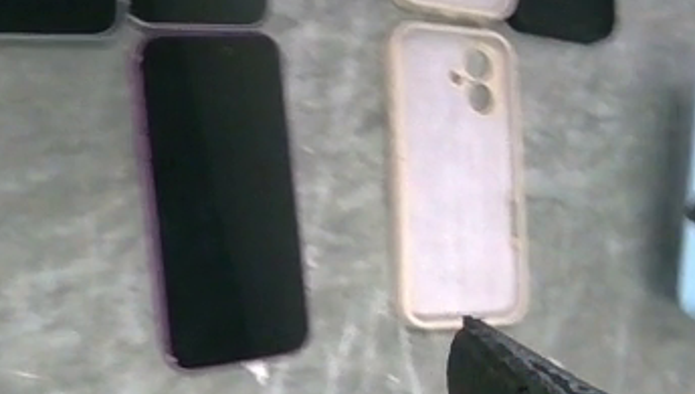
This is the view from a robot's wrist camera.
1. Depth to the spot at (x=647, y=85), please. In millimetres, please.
About 542mm.
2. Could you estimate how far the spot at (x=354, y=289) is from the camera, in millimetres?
Looks like 422mm.
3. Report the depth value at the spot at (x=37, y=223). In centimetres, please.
About 34.5cm from the camera.
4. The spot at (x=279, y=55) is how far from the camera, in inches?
About 16.2in.
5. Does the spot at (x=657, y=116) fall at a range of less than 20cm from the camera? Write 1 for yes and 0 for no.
0
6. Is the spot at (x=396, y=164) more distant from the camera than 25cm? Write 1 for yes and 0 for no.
1
